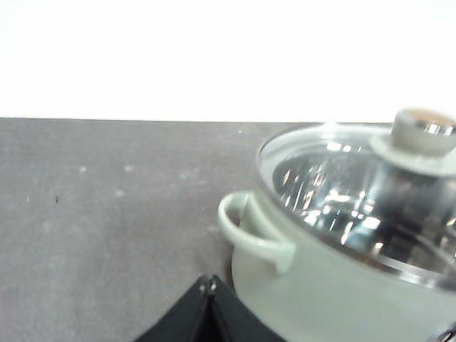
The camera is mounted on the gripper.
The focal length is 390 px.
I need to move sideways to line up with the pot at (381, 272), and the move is 10.1 cm to the right.
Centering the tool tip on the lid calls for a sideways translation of 16.3 cm to the right.
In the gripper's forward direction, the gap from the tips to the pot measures 8.7 cm.
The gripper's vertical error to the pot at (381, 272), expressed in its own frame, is 4.4 cm down.
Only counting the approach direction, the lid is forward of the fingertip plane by 29.2 cm.
